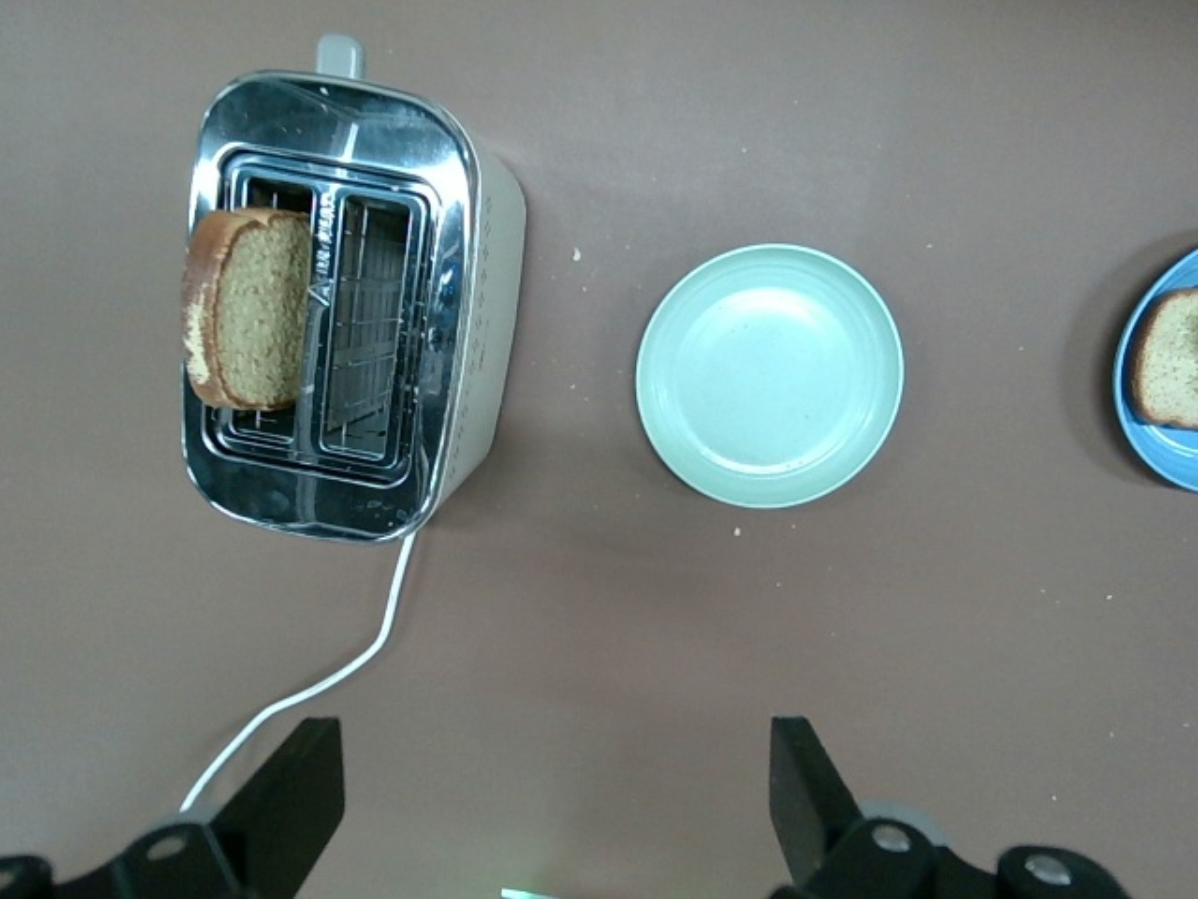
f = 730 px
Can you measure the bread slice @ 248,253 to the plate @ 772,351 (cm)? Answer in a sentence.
The bread slice @ 248,253 and the plate @ 772,351 sit about 36.4cm from each other.
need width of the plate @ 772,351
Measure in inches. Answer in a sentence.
From the image, the width of the plate @ 772,351 is estimated at 7.8in.
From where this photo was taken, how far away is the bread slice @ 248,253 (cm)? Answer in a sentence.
The estimated depth of the bread slice @ 248,253 from the camera is 35.7cm.
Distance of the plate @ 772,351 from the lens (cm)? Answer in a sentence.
The plate @ 772,351 appears at a camera distance of 55.5cm.
